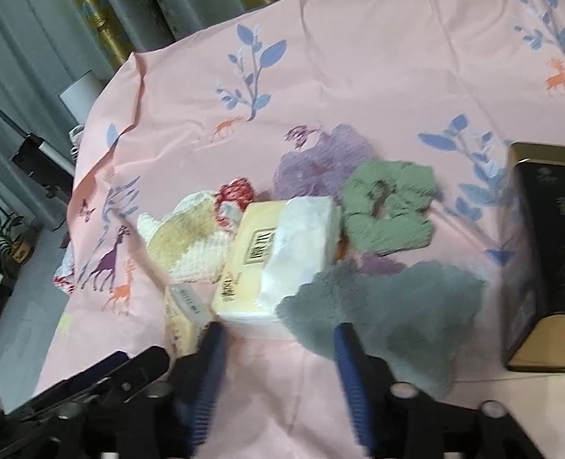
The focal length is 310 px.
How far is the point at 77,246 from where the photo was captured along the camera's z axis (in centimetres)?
65.5

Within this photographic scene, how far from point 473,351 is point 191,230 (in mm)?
295

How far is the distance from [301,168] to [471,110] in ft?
0.89

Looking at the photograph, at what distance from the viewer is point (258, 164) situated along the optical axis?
0.43 meters

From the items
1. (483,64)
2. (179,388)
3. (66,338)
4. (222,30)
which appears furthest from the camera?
(222,30)

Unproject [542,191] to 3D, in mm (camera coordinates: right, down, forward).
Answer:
(164, -28, 145)

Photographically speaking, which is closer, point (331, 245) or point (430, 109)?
point (331, 245)

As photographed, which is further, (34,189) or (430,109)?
(34,189)

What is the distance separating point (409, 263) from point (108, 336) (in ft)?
1.11

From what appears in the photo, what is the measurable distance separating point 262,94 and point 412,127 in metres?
0.30

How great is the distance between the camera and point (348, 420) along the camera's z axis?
184 mm

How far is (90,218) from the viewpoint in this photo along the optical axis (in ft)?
2.17

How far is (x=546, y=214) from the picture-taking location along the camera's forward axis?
0.442ft

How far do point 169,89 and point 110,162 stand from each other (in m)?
0.21

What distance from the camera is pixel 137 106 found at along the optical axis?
2.055 ft

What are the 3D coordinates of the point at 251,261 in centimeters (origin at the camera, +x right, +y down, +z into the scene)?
(-2.5, 2.6, 24.7)

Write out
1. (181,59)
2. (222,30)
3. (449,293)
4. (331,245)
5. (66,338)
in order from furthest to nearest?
1. (181,59)
2. (222,30)
3. (66,338)
4. (331,245)
5. (449,293)

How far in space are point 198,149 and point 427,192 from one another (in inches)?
16.40

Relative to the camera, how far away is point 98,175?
627mm

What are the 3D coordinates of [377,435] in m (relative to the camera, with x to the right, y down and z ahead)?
(0.023, 0.050, 0.061)

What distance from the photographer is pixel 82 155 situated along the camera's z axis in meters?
0.61

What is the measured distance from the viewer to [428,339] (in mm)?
170

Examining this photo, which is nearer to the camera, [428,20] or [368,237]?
[368,237]
